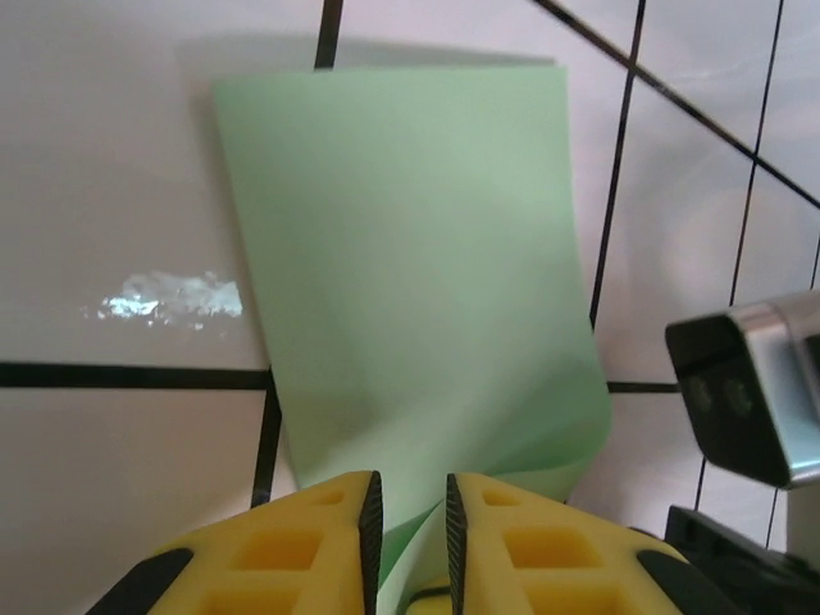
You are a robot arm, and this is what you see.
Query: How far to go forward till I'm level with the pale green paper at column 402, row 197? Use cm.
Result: That'd be 4.1 cm.
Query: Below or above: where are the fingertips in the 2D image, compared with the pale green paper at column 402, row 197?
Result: The fingertips appear below the pale green paper at column 402, row 197 in the 2D image.
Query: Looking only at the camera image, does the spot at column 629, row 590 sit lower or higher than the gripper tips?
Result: The spot at column 629, row 590 is lower in the camera image.
